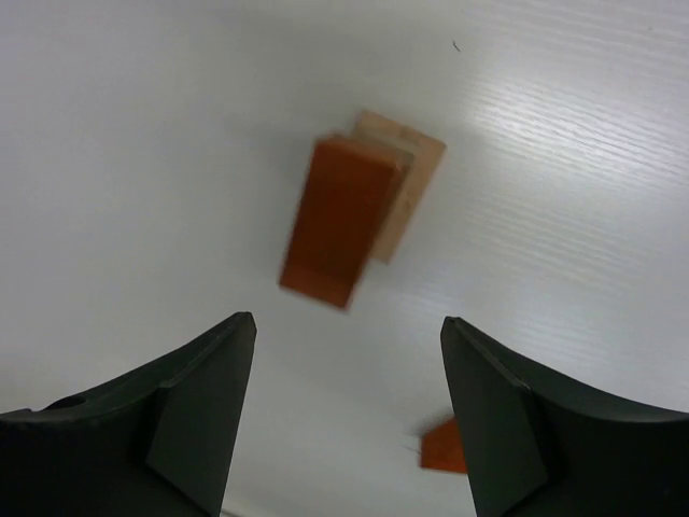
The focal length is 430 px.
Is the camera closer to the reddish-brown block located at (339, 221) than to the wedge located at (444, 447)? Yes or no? Yes
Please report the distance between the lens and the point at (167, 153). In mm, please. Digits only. 265
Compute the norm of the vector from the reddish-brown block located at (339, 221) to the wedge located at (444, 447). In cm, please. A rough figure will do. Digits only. 20
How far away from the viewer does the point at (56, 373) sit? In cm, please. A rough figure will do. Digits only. 35
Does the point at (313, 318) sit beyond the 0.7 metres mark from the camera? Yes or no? No
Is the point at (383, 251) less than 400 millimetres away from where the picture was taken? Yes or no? Yes
